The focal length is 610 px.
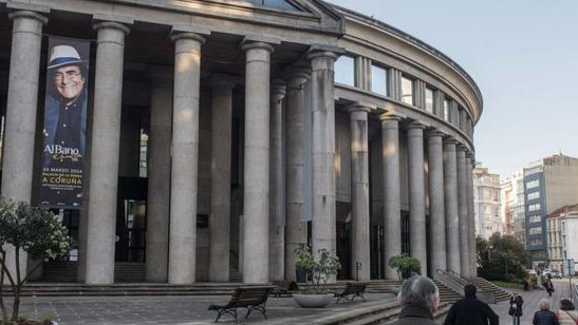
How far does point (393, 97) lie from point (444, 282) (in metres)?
12.5

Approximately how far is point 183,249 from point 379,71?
21.3 metres

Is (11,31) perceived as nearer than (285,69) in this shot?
Yes

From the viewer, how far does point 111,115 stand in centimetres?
2465

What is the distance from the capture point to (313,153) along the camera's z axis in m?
28.1

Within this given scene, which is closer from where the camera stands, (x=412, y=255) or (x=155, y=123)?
(x=155, y=123)

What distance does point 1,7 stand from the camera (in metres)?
24.6

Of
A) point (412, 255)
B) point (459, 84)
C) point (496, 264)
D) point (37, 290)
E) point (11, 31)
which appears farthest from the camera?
point (496, 264)

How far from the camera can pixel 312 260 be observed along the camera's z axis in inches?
800

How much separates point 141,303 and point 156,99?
534 inches

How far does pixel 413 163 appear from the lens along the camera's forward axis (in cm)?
4181

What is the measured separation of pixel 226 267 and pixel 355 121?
13434mm

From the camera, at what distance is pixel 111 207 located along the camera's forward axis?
24.3 meters

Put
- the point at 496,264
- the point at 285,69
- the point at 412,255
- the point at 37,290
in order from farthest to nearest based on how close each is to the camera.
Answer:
1. the point at 496,264
2. the point at 412,255
3. the point at 285,69
4. the point at 37,290

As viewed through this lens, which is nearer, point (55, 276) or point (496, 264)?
point (55, 276)

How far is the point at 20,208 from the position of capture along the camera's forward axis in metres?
9.41

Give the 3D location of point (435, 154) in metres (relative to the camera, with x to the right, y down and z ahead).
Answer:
(10.77, -0.58, 44.68)

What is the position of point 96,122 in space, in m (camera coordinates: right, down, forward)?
(-7.76, -1.60, 24.53)

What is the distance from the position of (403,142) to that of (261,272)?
2371 cm

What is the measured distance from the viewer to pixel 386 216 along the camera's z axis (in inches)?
1539

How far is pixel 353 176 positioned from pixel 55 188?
20.1 metres

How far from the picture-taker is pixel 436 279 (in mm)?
39344

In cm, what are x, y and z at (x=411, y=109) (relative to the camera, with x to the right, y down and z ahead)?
(843, -366, 4193)
